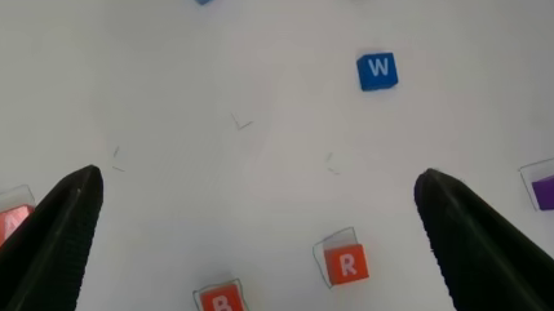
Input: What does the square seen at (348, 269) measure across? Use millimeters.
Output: 33
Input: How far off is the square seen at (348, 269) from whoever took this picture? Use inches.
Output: 13.7
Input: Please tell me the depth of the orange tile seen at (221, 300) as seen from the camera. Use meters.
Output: 0.328
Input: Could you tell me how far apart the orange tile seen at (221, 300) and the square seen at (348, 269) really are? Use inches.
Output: 4.3
